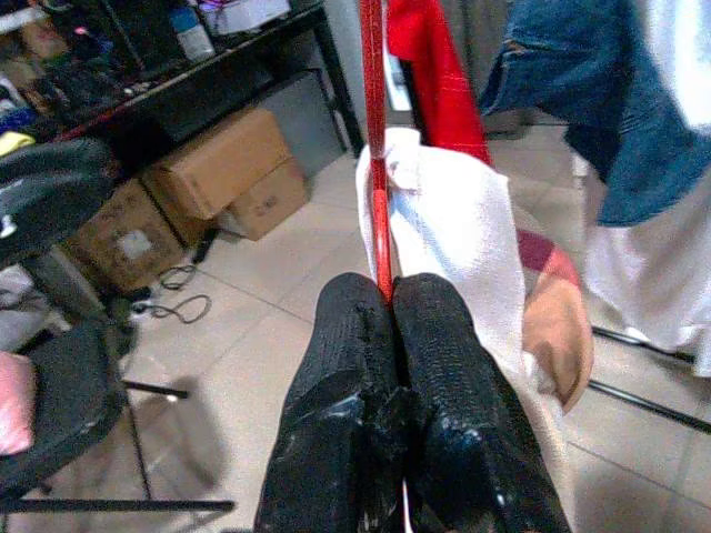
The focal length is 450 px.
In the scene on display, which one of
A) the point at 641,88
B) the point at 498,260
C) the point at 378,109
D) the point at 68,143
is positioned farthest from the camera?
the point at 641,88

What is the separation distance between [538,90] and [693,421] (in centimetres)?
65.7

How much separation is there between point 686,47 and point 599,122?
0.117 m

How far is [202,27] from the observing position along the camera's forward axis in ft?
4.618

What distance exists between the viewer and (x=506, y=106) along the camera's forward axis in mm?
610

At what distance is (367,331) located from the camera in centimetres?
7.1

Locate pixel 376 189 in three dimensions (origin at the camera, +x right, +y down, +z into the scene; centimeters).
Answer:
(0.6, -1.8, 10.7)

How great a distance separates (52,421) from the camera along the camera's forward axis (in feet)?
2.721

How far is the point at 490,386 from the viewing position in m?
0.061

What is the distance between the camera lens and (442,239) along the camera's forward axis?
0.128 m

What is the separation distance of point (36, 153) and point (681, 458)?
3.232ft

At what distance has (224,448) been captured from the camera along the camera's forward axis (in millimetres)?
1069

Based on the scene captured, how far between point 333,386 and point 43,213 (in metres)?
0.183

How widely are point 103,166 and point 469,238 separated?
0.172 m

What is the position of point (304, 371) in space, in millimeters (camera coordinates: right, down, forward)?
(-7, 16, 67)

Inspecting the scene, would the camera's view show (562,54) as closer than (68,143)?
No

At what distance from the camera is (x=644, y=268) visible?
70.4 cm

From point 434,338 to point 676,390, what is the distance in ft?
3.267

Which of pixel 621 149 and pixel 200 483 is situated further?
pixel 200 483

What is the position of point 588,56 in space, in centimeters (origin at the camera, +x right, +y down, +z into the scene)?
(27.7, -24.3, 51.5)

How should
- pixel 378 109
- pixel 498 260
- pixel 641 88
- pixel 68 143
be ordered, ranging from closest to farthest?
pixel 378 109 → pixel 498 260 → pixel 68 143 → pixel 641 88

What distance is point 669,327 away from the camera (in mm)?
731

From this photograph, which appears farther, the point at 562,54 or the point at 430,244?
the point at 562,54
